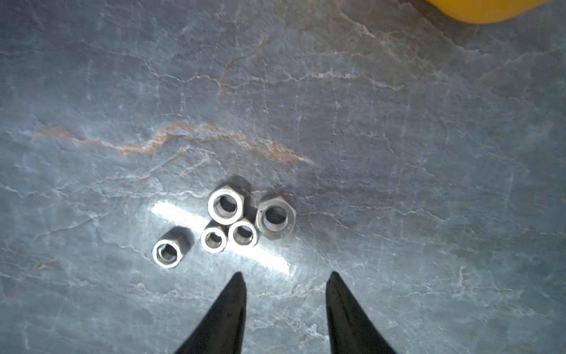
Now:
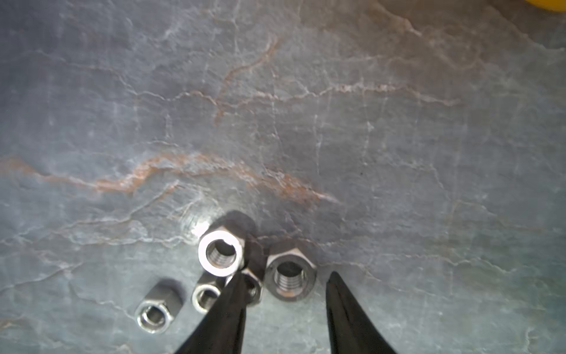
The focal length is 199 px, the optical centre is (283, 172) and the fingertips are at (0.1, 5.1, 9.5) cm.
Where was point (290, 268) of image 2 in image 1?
[277, 217]
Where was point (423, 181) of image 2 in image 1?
[378, 148]
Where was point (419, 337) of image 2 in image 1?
[378, 274]
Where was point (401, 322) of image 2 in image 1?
[364, 262]
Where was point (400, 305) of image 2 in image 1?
[363, 247]
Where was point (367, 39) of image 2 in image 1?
[335, 39]
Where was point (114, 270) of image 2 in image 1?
[135, 219]
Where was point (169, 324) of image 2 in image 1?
[179, 261]
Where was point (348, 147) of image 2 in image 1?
[321, 121]
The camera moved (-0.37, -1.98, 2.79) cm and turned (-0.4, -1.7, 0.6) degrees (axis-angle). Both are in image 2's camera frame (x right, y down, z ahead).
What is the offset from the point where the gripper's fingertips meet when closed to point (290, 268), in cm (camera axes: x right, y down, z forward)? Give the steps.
In image 1: (277, 217)
Lens distortion: small
Without the rotation = (277, 217) rotated by (0.4, 1.7, -0.6) degrees = (283, 216)
Parallax in y = 216 - 268 = -52 px
Pixels from centre = 216 - 172 = 44 px
Depth = (focal length · move down - pixels from centre · move ahead) / parallax = (199 · (-1.98) - 44 · 2.79) / (-52) = (-394.02 - 122.76) / (-52) = -516.78 / (-52) = 9.9 cm
Right of the camera ≈ 0.3 cm
Down from the camera ≈ 4.5 cm
Offset = (right, down, depth) - fingertips = (0.3, 4.5, 9.9) - (0.1, 5.1, 9.5) = (0.2, -0.6, 0.4) cm
Is that point where the fingertips would close? maybe
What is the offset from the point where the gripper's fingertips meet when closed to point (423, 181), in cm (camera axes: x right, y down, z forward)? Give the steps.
In image 1: (378, 148)
Lens distortion: small
Without the rotation = (378, 148) rotated by (0.4, 1.7, -0.6) degrees = (385, 145)
Parallax in x = 385 - 423 = -38 px
Pixels from centre = 385 - 283 = 102 px
Depth = (focal length · move right - pixels from centre · move ahead) / parallax = (199 · (-0.37) - 102 · 2.79) / (-38) = (-73.63 - 284.58) / (-38) = -358.21 / (-38) = 9.4 cm
Right of the camera = (x - centre x) · depth / focal length = (423 - 283) · 9.4 / 199 = 6.6 cm
Down from the camera = (y - centre y) · depth / focal length = (181 - 172) · 9.4 / 199 = 0.4 cm
Offset = (right, down, depth) - fingertips = (6.6, 0.4, 9.4) - (0.1, 5.1, 9.5) = (6.5, -4.7, -0.1) cm
Is that point where the fingertips would close? no
